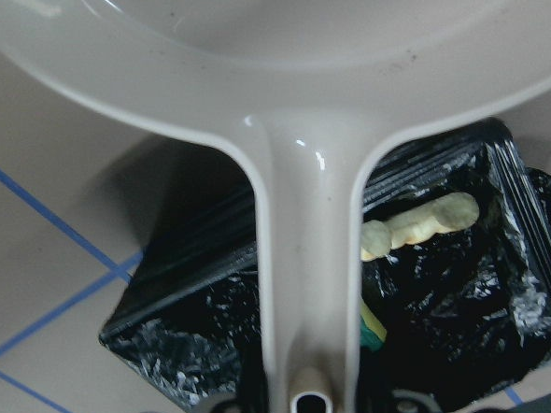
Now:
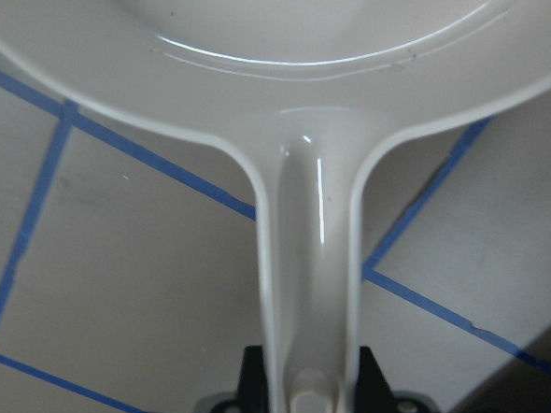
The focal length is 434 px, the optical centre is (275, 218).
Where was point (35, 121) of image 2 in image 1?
out of view
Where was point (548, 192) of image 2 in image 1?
out of view
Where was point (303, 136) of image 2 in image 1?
moved
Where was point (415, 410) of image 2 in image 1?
on the gripper
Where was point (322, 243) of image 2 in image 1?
moved
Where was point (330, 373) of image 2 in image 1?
moved
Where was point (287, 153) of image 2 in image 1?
moved
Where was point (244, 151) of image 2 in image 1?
moved
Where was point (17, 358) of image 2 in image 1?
out of view
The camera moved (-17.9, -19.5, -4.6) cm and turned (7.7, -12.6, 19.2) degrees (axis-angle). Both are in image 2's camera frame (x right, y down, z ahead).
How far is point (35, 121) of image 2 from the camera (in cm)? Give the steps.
In image 1: out of view, so can't triangulate
Depth ~ 28.9 cm
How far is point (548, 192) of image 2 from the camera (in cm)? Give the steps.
In image 1: out of view, so can't triangulate
Depth ~ 30.7 cm
